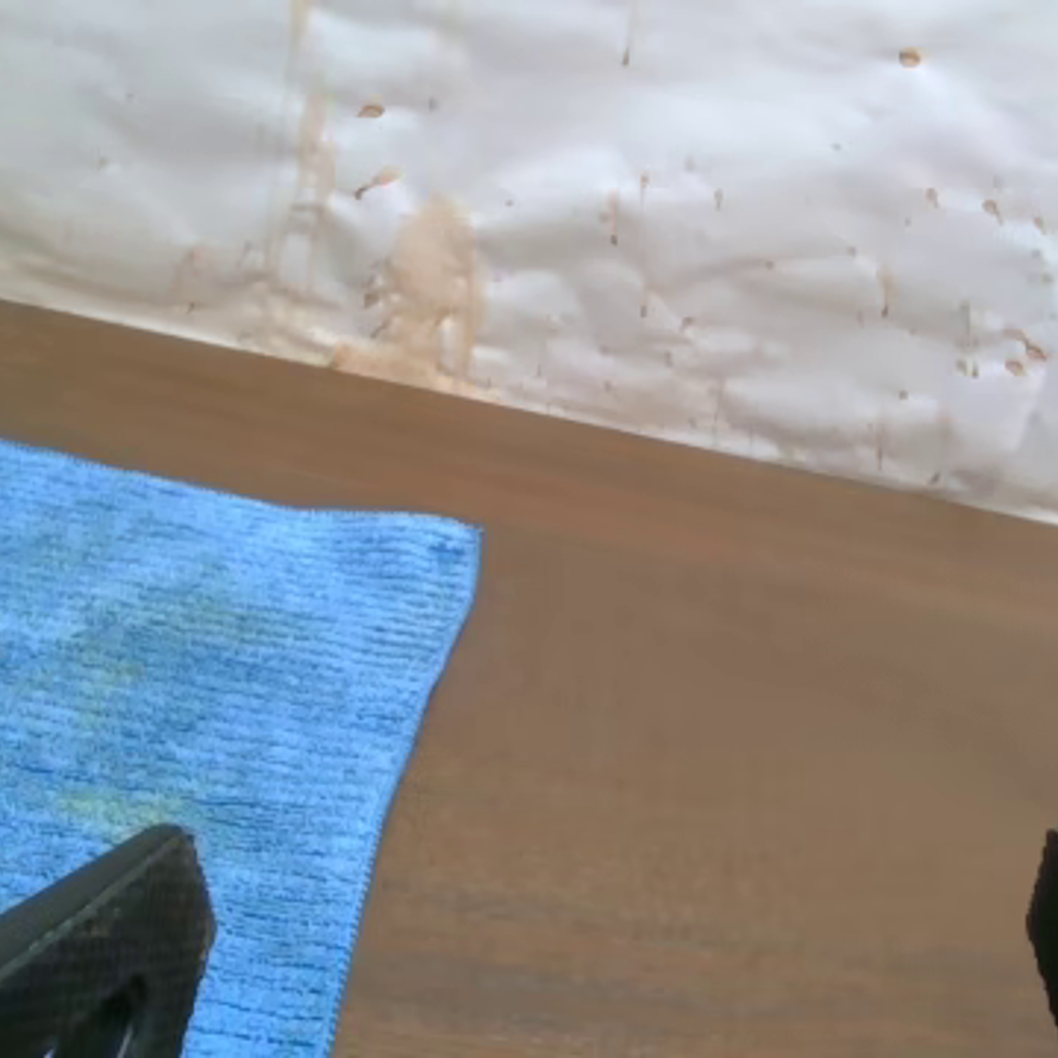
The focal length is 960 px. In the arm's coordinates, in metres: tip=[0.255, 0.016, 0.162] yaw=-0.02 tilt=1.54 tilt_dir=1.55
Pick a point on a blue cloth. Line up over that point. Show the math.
Blue cloth: at (33, 650)
Spot straight below the gripper: below the image
Offset right in the image ≈ -0.185 m
Offset up in the image ≈ 0.197 m
Image right, in the arm's axes = (cos(yaw), sin(yaw)) = (cos(-0.02), sin(-0.02)) = (1.000, -0.020)
Image up, in the arm's axes = (-sin(yaw), cos(yaw)) = (0.020, 1.000)
Move = offset right × image right + offset up × image up = -0.185 × (1.000, -0.020) + 0.197 × (0.020, 1.000) = (-0.181, 0.201) m
Goal = tip + move = (0.255, 0.016) + (-0.181, 0.201) = (0.074, 0.217) m
Distance to move = √((-0.181)² + 0.201²) = 0.270 m
Lined up before the move (within 0.02 m)? 0.270 ≥ 0.02, so no
